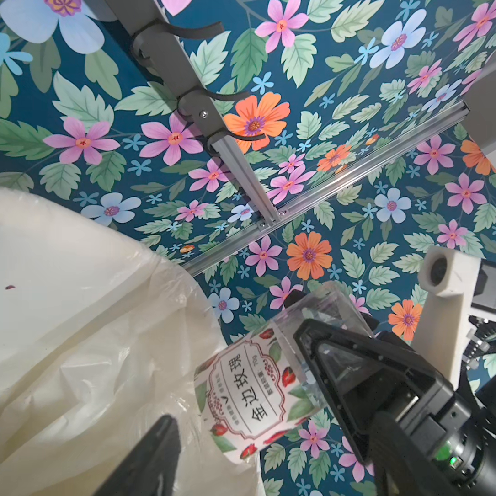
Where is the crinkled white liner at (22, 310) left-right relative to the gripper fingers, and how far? 17.8 cm left, roughly.
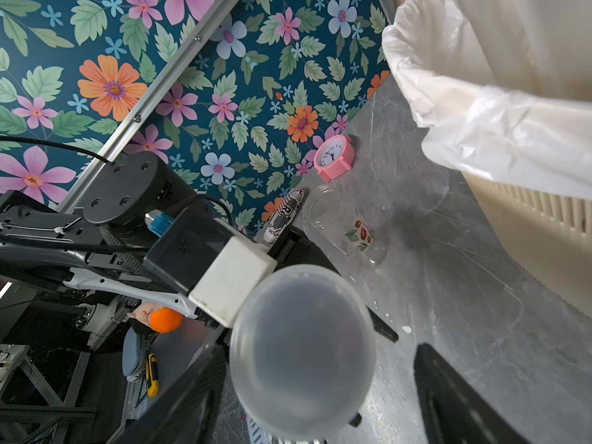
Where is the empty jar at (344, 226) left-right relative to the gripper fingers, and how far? 4.7 cm right, roughly.
